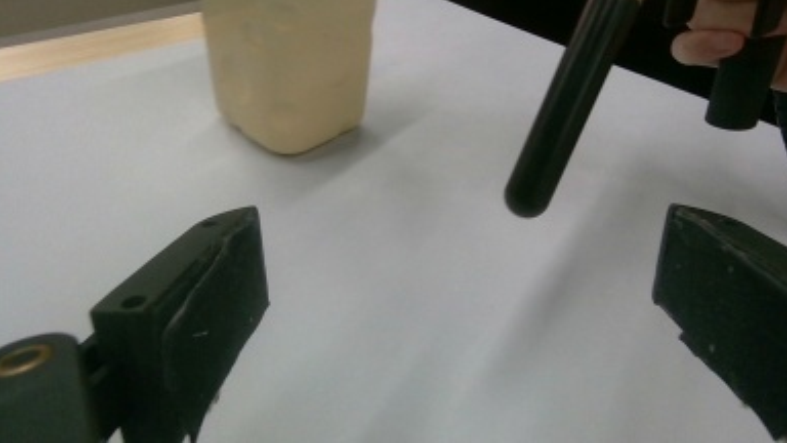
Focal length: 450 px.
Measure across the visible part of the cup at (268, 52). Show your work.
Actual size ≈ 9.4 cm
Edges: (210, 52), (369, 52)
Size in the image = 369 − 210 = 159 px
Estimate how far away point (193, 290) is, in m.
0.07
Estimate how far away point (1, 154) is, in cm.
24.7
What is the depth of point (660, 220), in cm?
30.5
